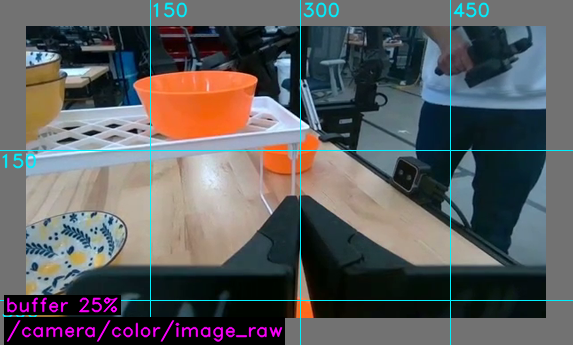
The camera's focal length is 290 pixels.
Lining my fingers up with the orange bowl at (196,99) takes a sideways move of 75 millimeters to the left.
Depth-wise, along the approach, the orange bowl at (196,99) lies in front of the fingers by 143 millimeters.
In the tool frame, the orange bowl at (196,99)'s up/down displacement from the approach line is 22 millimeters up.
